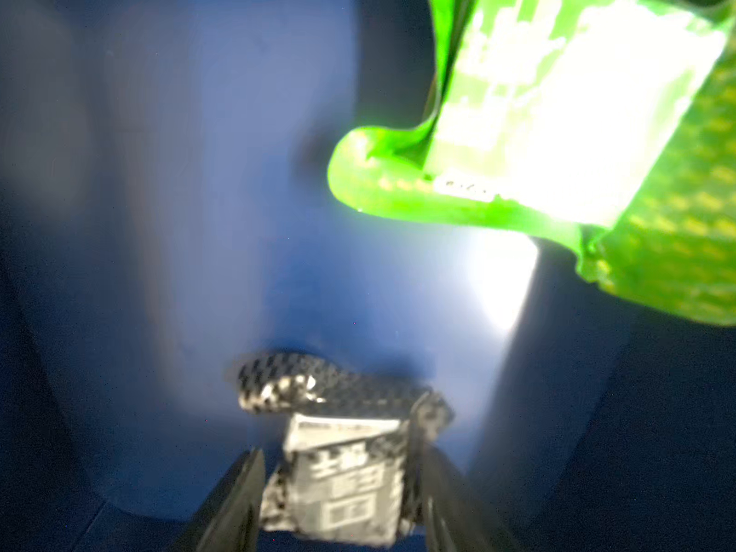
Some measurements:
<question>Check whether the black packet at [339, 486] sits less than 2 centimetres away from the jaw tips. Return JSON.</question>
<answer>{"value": true}</answer>
